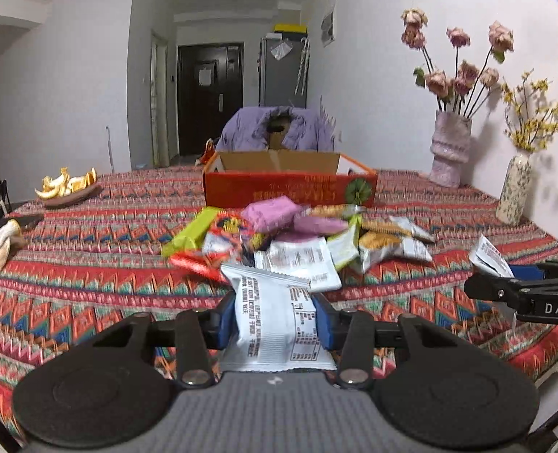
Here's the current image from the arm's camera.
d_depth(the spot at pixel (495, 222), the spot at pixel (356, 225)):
13.0 centimeters.
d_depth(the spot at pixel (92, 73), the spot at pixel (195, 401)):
195.8 centimeters.
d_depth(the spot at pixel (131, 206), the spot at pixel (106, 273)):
20.3 centimeters.
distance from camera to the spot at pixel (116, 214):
45.5 centimeters.
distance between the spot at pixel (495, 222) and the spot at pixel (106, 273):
75.5 centimeters.
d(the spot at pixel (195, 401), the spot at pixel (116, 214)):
50.6 centimeters.
